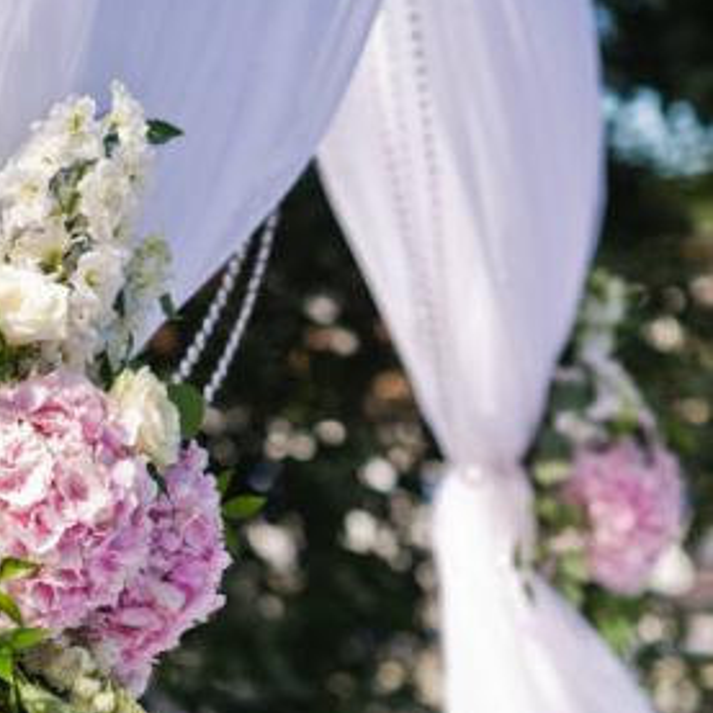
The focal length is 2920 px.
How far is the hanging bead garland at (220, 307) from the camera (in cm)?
273.8
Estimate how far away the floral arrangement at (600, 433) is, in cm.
335.3
